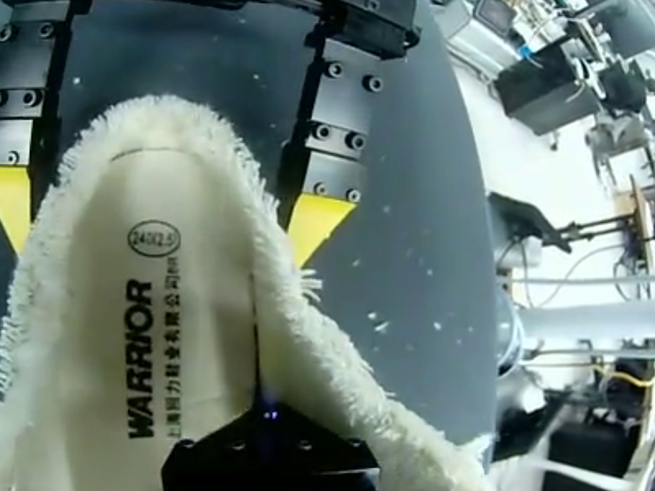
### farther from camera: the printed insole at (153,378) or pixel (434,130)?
Pixel (434,130), by depth.

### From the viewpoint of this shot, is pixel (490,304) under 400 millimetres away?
Yep.

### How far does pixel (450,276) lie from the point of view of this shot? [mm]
Roughly 200 millimetres from the viewpoint.

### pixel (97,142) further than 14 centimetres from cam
Nope.

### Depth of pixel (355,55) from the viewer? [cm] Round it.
The depth is 10 centimetres.

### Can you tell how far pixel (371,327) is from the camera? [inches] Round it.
It's about 6 inches away.

